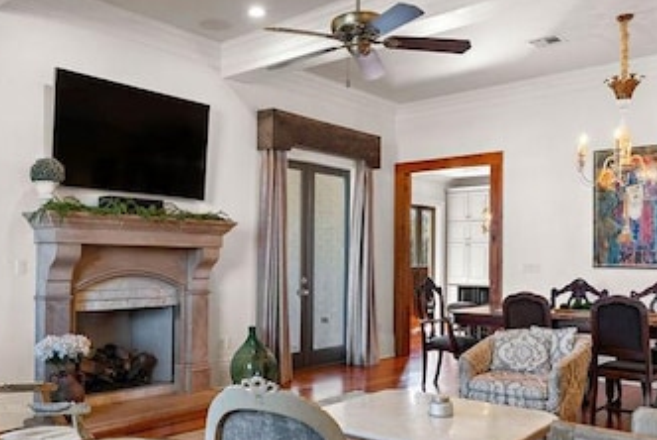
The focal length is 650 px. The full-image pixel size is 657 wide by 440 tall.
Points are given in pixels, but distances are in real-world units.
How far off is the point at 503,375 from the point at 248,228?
9.81ft

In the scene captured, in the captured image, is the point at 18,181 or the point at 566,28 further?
the point at 566,28

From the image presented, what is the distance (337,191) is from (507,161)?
1.97 m

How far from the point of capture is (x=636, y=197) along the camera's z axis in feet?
23.1

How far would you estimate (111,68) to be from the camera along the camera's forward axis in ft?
17.7

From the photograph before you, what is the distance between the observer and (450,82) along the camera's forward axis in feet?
25.2

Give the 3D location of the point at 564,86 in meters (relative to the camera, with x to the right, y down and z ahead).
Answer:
(2.49, -1.39, 7.54)

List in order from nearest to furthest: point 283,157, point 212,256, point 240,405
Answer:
1. point 240,405
2. point 212,256
3. point 283,157

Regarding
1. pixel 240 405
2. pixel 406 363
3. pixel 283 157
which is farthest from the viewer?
pixel 406 363

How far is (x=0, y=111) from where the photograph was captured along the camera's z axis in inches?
181

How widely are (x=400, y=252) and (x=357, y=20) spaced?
206 inches

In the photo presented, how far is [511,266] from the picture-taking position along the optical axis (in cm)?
781

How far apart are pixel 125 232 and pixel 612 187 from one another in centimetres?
497

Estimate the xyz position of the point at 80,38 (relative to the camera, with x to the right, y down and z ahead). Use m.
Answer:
(-1.98, -1.43, 5.17)

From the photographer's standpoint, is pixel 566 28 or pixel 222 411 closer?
pixel 222 411

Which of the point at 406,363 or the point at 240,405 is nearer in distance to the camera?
the point at 240,405

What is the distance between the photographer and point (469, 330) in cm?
657

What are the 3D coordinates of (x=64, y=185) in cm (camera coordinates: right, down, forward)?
(-207, -27, 497)

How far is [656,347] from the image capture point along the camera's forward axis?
6024 millimetres

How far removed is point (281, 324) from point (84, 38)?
10.5ft

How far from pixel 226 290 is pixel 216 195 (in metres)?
0.93

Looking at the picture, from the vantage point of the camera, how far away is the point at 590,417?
5.38m

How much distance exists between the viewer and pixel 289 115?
684 centimetres
